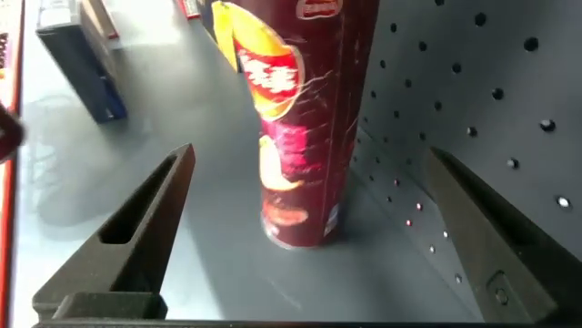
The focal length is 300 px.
Less than 0.08 meters between the lens and the standing can @ (305, 128)? If it isn't there, say "missing".
nope

What distance separates the dark blue box from the camera in metres? If it isn't there, say "missing".
roughly 0.299 meters

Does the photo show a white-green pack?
nope

